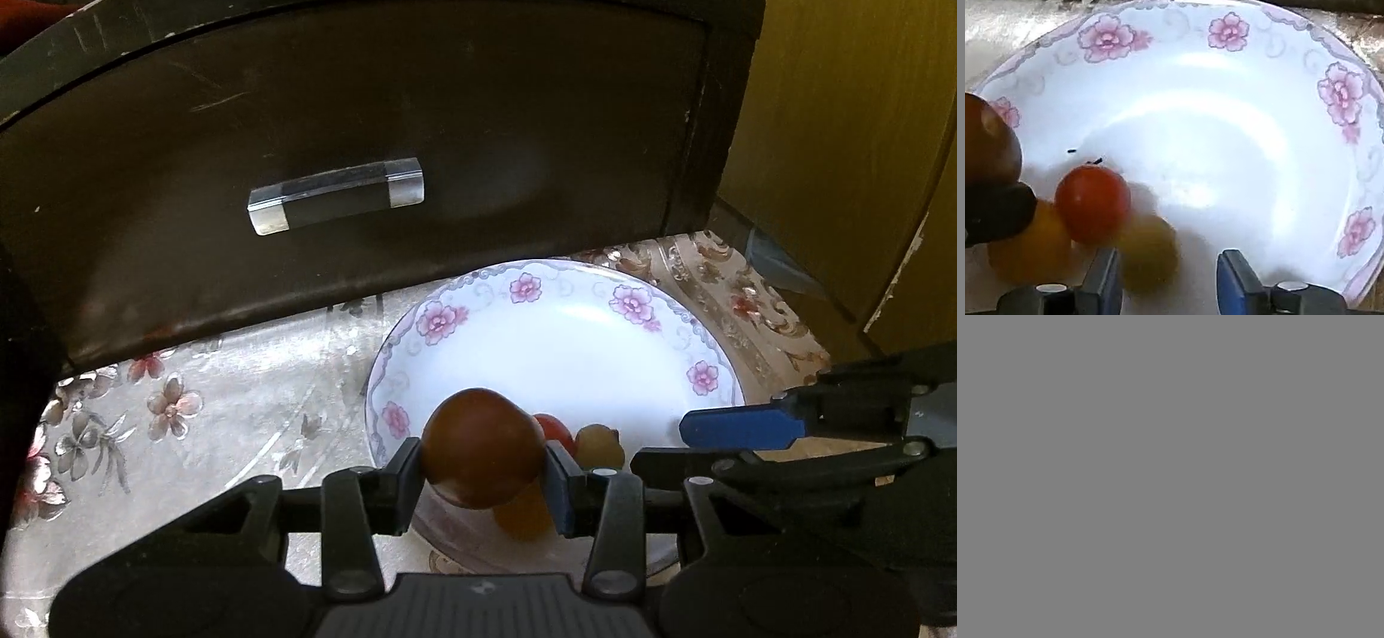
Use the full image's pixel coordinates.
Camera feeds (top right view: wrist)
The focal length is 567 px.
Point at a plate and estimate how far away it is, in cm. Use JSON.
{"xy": [1336, 83], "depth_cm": 21.5}
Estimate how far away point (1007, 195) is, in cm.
17.0
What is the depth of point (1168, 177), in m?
0.226
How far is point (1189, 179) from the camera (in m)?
0.223
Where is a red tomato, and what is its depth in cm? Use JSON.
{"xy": [1092, 205], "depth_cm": 19.4}
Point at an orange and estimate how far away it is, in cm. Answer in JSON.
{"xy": [1030, 247], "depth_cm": 18.8}
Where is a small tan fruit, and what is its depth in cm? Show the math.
Location: (1149, 250)
Endpoints: (1140, 214), (1156, 294)
Span in the image = sqrt((1156 - 1140)^2 + (294 - 214)^2) = 82 px
True span ≈ 3.0 cm
Distance = focal length * true span / span in the image = 567 * 3.0 / 82 = 20.7 cm
